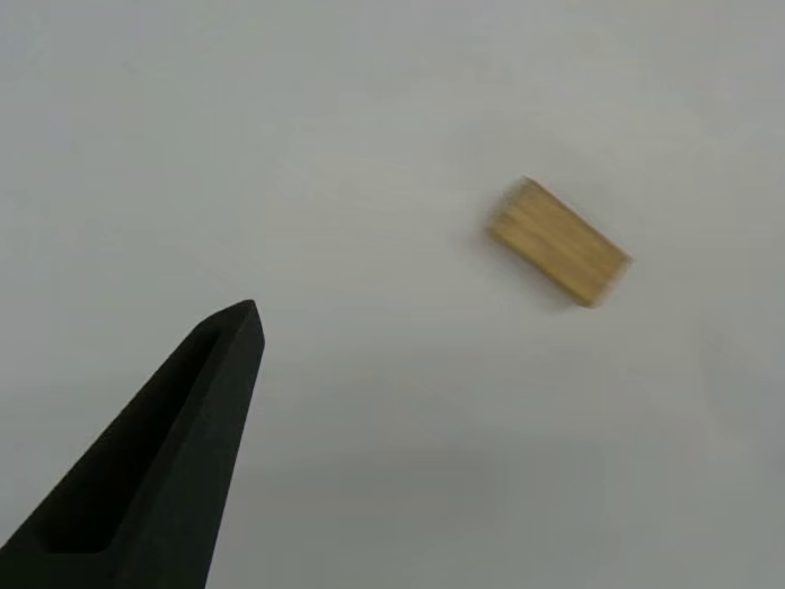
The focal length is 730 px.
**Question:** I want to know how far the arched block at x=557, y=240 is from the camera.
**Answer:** ~32.8cm

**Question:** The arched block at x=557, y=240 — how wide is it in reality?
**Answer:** ~3.1cm

